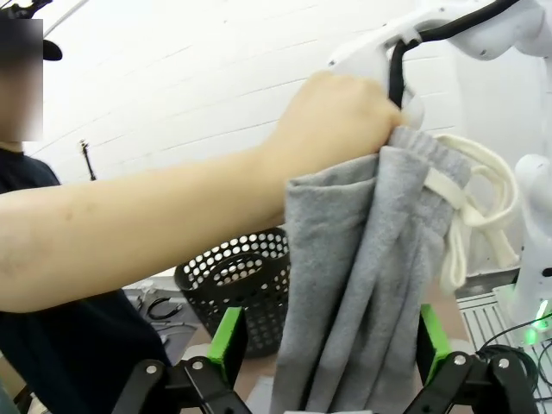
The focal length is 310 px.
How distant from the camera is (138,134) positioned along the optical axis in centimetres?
187.1

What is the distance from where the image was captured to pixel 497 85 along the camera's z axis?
124.7 centimetres

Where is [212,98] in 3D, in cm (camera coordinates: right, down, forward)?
(-36.0, -64.2, 168.2)

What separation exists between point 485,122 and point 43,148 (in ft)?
10.461

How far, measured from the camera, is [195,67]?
1.637m

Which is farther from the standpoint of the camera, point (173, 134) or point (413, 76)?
point (173, 134)

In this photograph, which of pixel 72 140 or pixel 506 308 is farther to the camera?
pixel 72 140

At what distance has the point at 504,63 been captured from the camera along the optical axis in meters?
1.185

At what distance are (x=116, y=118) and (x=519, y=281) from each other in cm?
224.4

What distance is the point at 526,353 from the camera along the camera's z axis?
0.466m

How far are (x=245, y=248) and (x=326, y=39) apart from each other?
128.4cm

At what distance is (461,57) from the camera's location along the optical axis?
126.1cm

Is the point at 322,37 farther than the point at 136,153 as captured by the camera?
No

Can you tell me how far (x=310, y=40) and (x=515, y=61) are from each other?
1136 mm

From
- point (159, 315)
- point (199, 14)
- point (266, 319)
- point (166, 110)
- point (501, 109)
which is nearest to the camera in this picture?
point (266, 319)

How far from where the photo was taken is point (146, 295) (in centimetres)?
244.7

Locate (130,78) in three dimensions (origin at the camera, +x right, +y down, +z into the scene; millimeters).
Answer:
(-936, -854, 1742)

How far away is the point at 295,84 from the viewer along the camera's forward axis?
1.564m

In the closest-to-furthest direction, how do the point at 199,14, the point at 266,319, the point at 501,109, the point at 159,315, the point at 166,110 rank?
the point at 266,319 → the point at 501,109 → the point at 199,14 → the point at 166,110 → the point at 159,315

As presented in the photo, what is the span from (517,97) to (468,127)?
358 mm

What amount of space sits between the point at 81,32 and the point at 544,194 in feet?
8.445

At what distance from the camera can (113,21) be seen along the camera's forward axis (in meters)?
1.594

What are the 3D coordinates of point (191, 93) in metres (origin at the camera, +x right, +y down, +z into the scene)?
(-0.489, -0.688, 1.695)
